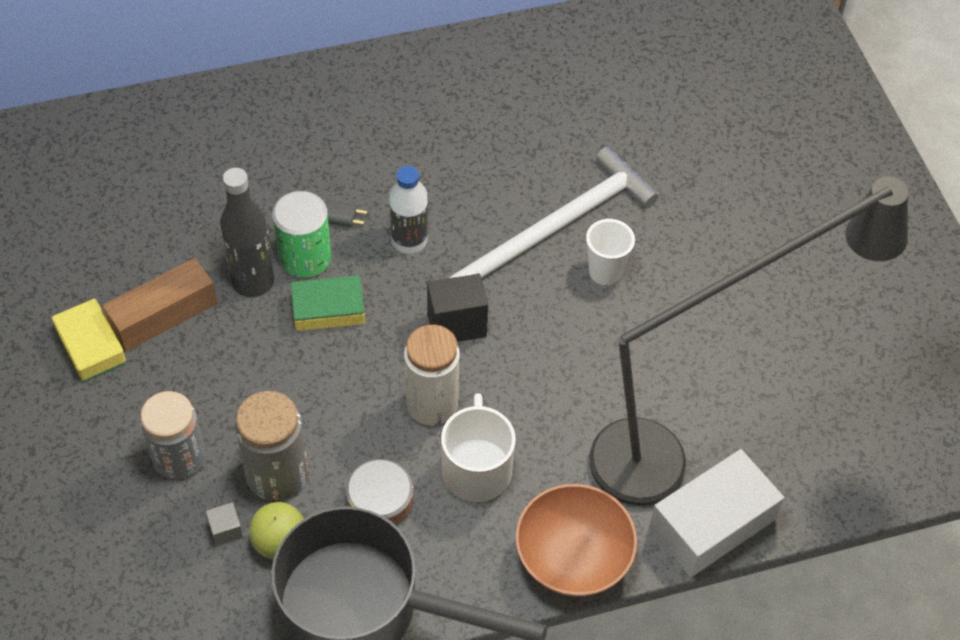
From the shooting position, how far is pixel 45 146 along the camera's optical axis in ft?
7.554

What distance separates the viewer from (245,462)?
6.328 feet

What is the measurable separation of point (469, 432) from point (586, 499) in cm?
17.8

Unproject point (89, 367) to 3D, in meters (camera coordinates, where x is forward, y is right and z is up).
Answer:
(2.060, -0.519, -0.063)

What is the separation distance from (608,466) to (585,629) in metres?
0.937

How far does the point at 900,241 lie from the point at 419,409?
2.116ft

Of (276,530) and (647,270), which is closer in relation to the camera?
(276,530)

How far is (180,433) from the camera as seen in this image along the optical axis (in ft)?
6.285

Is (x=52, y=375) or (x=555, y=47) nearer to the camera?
(x=52, y=375)

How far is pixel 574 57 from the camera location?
242.5 centimetres

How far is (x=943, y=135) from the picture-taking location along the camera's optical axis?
3543 millimetres

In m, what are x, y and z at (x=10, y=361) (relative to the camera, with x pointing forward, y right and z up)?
(2.096, -0.635, -0.056)

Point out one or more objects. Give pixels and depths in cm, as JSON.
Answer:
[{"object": "cup", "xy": [608, 250], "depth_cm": 219.5}, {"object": "block", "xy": [160, 304], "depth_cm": 208.8}]

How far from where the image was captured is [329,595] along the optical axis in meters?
1.917

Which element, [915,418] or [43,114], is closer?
[915,418]

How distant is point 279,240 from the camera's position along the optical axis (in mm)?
2127

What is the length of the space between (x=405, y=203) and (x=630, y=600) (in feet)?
2.016

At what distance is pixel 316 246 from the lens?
83.80 inches
